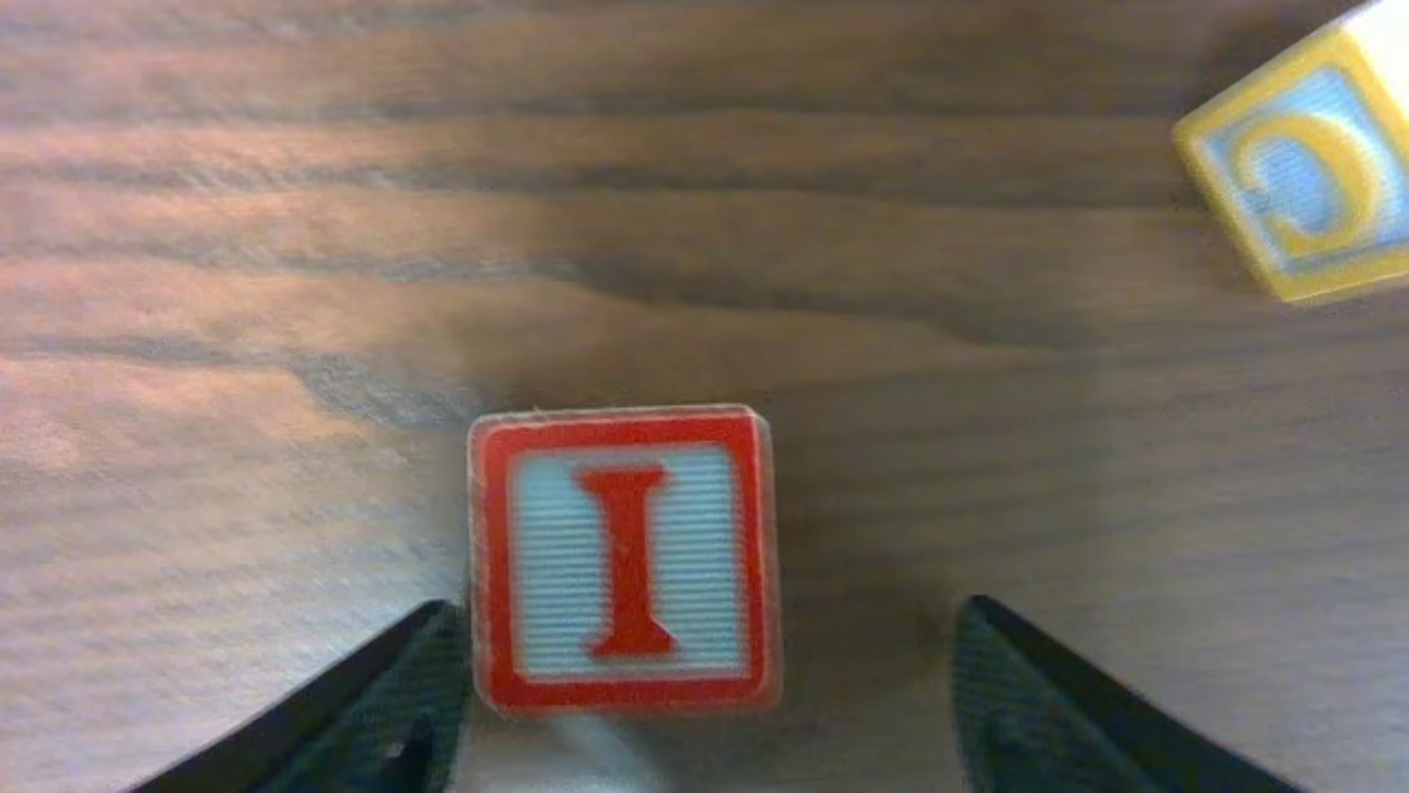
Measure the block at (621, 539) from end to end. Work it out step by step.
Actual size ≈ 3.0 cm
Opposite edges: (617, 409), (628, 711)
Apparent size = √((628 − 617)² + (711 − 409)²) = 302 px
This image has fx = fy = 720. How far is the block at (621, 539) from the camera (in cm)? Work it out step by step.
Distance = focal length × actual size / apparent size = 720 × 3.0 / 302 = 7.2 cm
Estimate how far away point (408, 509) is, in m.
0.103
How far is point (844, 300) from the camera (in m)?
0.103
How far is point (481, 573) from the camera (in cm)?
7.2
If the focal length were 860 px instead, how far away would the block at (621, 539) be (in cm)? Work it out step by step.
Distance = focal length × actual size / apparent size = 860 × 3.0 / 302 = 8.5 cm
